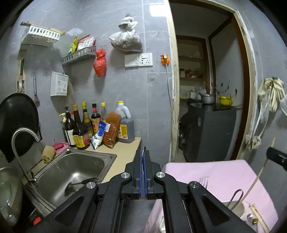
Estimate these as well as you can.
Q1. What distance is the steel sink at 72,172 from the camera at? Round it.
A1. roughly 53 cm

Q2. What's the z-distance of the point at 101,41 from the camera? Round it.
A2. roughly 57 cm

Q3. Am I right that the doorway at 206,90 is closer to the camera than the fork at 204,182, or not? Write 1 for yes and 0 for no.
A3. 0

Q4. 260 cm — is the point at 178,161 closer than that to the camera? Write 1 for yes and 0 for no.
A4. 1

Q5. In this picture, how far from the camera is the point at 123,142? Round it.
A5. roughly 67 cm

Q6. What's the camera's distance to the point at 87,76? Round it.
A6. roughly 66 cm

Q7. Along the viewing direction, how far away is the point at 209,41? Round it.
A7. roughly 122 cm

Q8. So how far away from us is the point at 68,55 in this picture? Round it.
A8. roughly 51 cm

